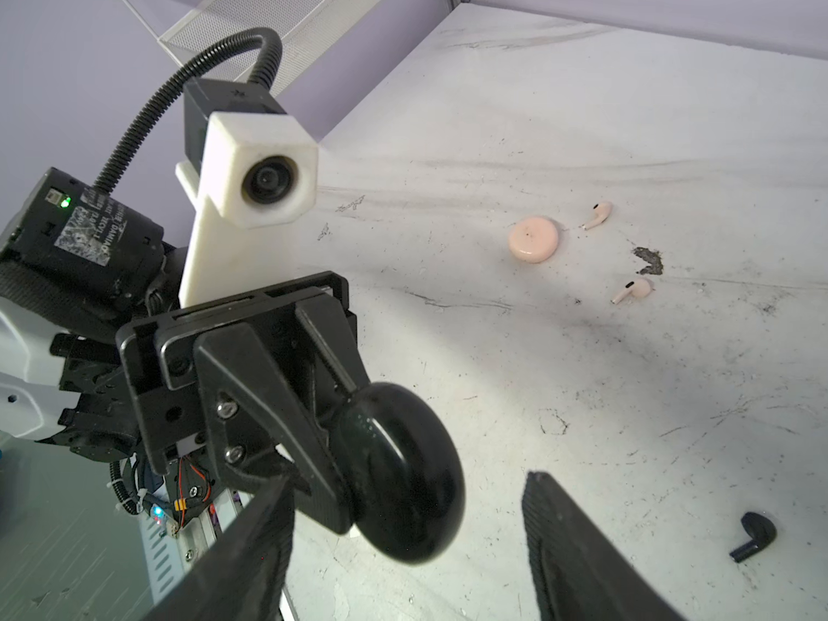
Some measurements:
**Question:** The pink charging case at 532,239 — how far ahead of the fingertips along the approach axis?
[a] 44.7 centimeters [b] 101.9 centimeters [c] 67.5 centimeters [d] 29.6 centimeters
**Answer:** d

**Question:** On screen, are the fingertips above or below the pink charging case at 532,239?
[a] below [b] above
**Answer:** a

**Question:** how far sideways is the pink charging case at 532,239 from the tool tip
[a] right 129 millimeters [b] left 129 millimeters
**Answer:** a

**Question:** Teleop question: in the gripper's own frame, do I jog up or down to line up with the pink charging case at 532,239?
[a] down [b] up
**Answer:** a

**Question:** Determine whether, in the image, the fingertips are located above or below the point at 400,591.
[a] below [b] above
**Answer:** b

